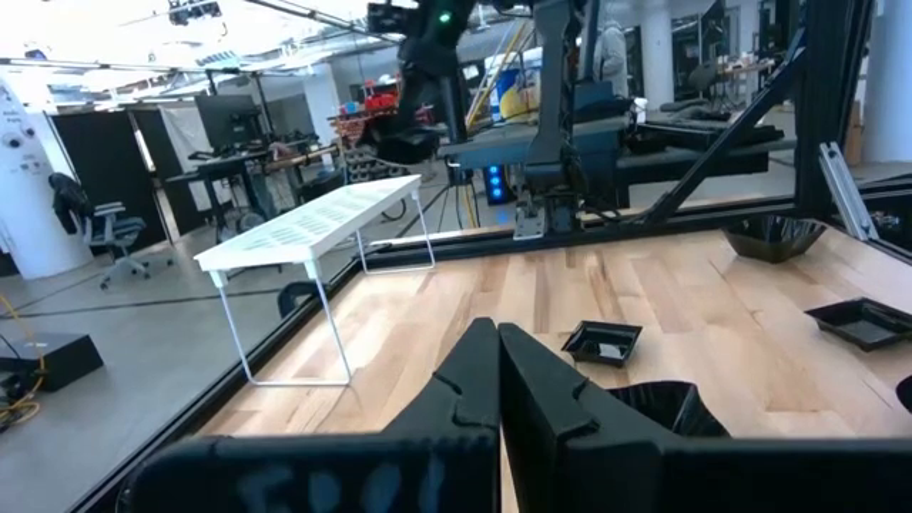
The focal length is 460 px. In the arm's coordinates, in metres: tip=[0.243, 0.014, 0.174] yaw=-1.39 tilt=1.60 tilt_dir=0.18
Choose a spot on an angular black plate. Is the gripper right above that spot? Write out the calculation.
Angular black plate: pixel (603, 341)
Spot straight below the gripper: below the image
Error right in the image ≈ 0.091 m
Error up in the image ≈ 0.287 m
Image right, in the arm's axes = (cos(yaw), sin(yaw)) = (cos(-1.39), sin(-1.39)) = (0.180, -0.984)
Image up, in the arm's axes = (-sin(yaw), cos(yaw)) = (0.984, 0.180)
Move = error right × image right + error up × image up = 0.091 × (0.180, -0.984) + 0.287 × (0.984, 0.180) = (0.299, -0.038) m
Target = tip + move = (0.243, 0.014) + (0.299, -0.038) = (0.542, -0.024) m
Length of the move = √(0.299² + (-0.038)²) = 0.301 m
Lined up (within 0.02 m)? 0.301 ≥ 0.02, so no
